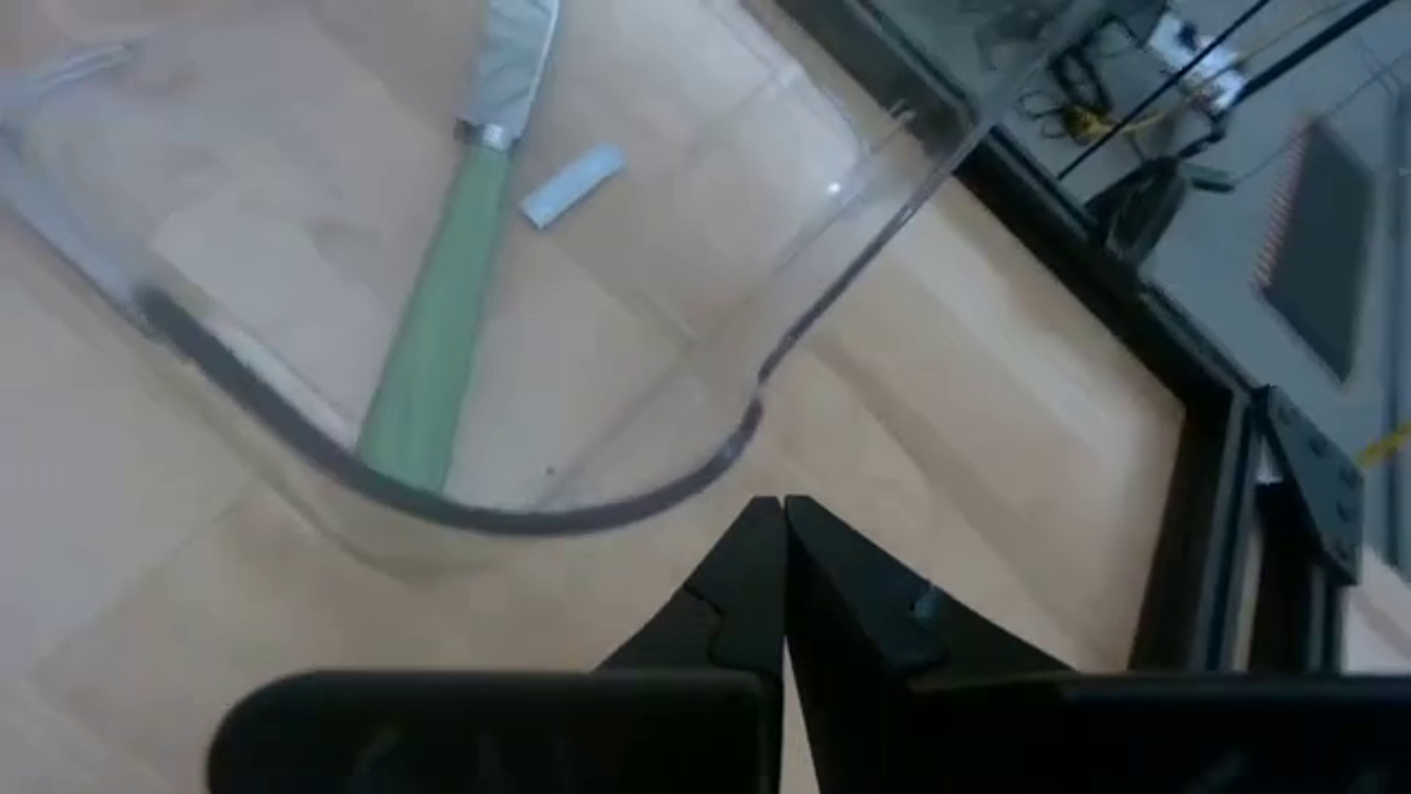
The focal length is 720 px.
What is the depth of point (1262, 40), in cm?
250.5
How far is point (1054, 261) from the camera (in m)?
0.286
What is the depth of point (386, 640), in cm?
14.5
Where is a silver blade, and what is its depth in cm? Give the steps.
Pixel: (501, 47)
Edge pixels: (476, 58), (541, 73)
Size in pixels = sqrt((541 - 476)**2 + (73 - 58)**2) = 67 px
Real size ~ 1.9 cm
Depth = focal length * real size / size in pixels = 720 * 1.9 / 67 = 20.4 cm
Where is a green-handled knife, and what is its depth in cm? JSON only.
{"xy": [413, 415], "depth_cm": 16.3}
